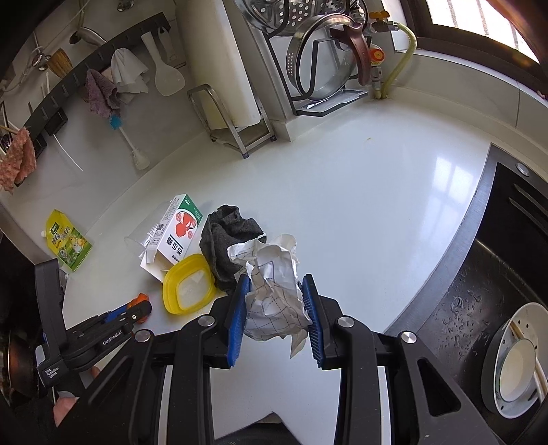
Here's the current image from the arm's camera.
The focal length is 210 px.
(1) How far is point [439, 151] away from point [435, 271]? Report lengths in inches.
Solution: Around 8.7 in.
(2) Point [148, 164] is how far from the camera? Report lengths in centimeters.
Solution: Roughly 47.1 cm.
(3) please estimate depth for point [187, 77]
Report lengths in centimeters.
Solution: About 37.8 cm from the camera.
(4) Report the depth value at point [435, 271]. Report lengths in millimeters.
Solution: I'd estimate 154 mm.
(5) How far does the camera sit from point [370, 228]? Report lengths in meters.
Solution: 0.208 m from the camera.
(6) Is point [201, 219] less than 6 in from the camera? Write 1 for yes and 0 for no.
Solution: 0
